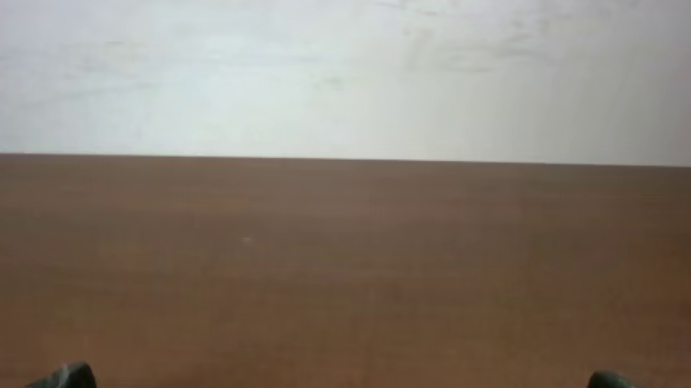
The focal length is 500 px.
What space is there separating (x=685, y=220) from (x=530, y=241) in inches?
6.48

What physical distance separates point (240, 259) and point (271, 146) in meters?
0.231

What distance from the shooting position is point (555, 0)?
1.732 feet

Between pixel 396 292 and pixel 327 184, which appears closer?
pixel 396 292

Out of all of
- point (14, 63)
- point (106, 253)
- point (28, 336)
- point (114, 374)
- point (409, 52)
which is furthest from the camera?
point (14, 63)

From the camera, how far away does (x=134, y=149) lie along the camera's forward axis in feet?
2.194

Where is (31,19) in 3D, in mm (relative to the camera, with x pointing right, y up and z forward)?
(-380, 211, 608)

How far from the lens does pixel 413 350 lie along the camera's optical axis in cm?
33.9

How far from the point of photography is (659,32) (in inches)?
20.80

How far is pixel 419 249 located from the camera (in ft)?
1.482

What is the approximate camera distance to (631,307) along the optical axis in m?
0.372

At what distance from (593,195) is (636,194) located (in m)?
0.047

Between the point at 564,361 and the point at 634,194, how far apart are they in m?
0.288

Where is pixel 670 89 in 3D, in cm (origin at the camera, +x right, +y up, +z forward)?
(35.8, 11.5, 55.1)

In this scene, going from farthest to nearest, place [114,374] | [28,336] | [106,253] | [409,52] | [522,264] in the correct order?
1. [409,52]
2. [106,253]
3. [522,264]
4. [28,336]
5. [114,374]

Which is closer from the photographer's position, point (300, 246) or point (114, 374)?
point (114, 374)

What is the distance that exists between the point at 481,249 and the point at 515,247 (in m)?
0.030

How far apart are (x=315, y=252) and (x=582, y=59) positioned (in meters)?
0.363

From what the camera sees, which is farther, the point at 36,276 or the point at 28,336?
the point at 36,276

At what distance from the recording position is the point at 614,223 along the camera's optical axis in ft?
1.575

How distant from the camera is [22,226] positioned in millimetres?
513

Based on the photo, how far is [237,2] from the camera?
1.867 feet

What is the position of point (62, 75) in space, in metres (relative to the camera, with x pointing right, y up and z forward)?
(-0.359, 0.149, 0.635)
